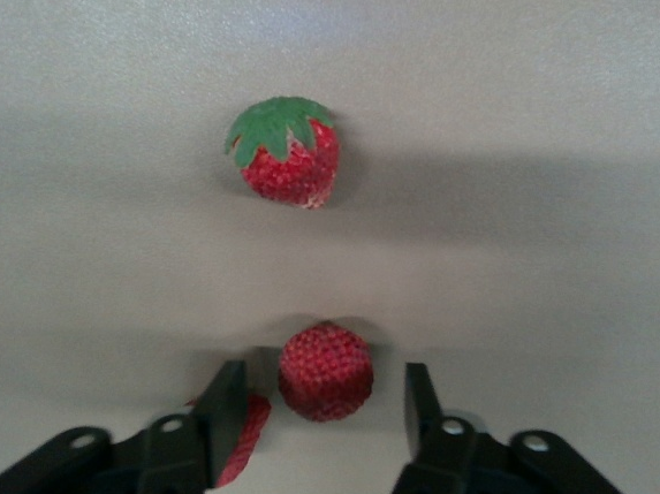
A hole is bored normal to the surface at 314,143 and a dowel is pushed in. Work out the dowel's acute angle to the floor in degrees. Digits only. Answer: 44
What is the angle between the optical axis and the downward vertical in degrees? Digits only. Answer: 19
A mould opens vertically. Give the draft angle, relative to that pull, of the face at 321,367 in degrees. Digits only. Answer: 62
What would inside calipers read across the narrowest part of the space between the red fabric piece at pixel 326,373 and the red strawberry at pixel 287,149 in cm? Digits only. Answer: 4.4
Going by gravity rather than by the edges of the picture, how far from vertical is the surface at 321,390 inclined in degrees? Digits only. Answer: 83
